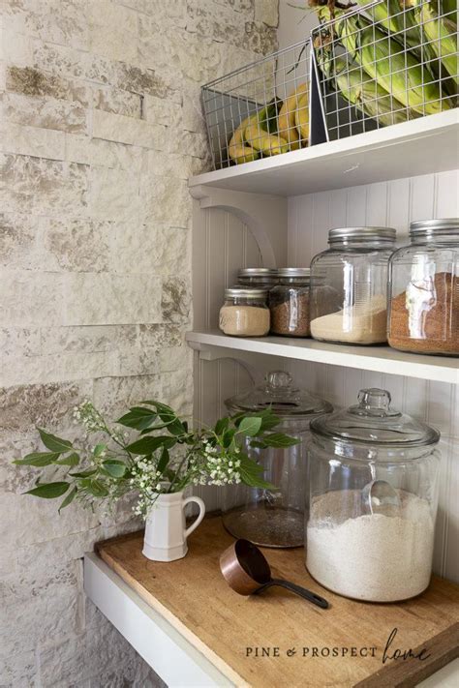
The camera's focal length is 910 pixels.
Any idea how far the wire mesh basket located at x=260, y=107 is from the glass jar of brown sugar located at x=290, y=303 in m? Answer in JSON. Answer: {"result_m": 0.35}
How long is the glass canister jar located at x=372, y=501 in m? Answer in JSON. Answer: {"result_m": 0.30}
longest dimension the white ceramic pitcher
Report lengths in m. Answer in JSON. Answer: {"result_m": 0.11}
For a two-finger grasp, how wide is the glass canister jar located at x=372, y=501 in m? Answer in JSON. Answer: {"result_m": 0.18}
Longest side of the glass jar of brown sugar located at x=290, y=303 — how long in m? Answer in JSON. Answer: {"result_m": 0.11}
